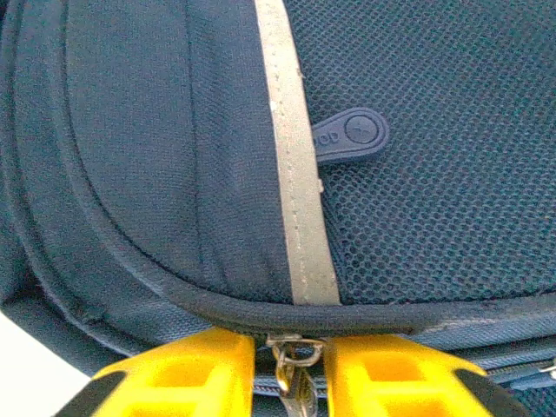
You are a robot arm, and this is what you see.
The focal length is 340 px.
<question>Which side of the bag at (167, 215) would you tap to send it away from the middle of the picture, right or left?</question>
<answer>right</answer>
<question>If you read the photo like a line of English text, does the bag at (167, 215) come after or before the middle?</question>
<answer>before</answer>
